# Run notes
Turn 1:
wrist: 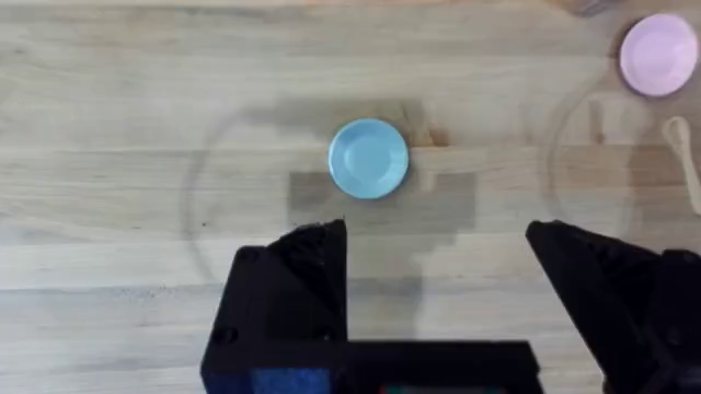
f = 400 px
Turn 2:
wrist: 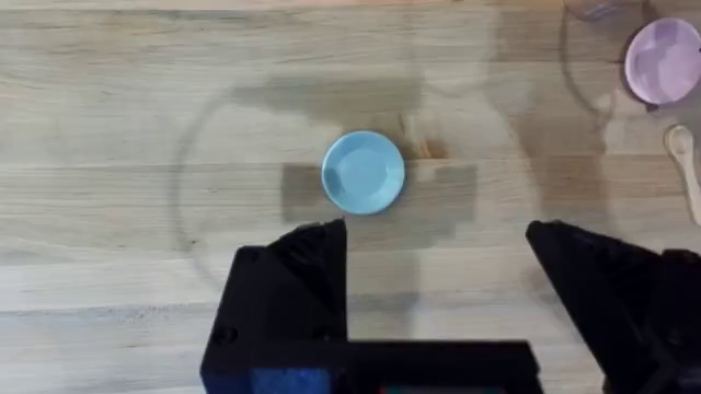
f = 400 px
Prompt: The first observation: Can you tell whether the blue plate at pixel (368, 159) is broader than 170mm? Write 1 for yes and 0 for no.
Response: 0

